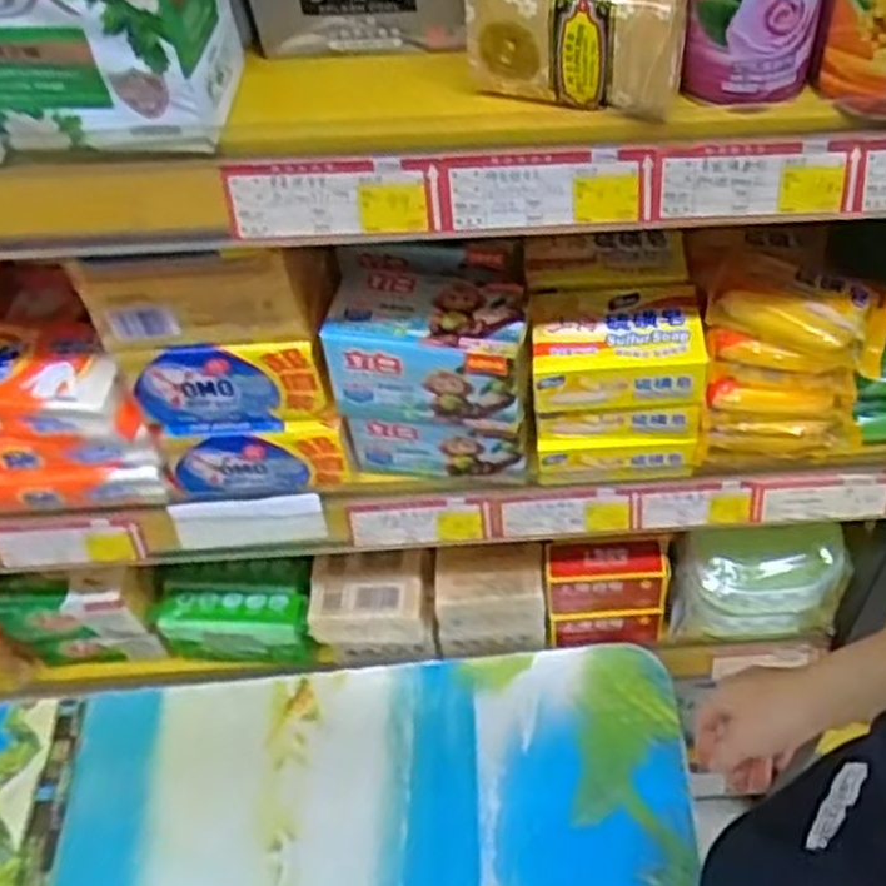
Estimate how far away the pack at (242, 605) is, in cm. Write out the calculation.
Edge pixels: (151, 616), (308, 609)
Physical span ≈ 13.1 cm
Span in the image = √((308 − 151)² + (616 − 609)²) = 157 px
Focal length ≈ 980 px
Distance from the camera = focal length × physical span ÷ span in the image = 980 × 13.1 ÷ 157 = 81.8 cm
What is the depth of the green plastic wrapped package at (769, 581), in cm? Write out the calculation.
Edge pixels: (672, 585), (850, 577)
Physical span ≈ 15.0 cm
Span in the image = √((850 − 672)² + (585 − 577)²) = 178 px
Distance from the camera = focal length × physical span ÷ span in the image = 980 × 15.0 ÷ 178 = 82.6 cm
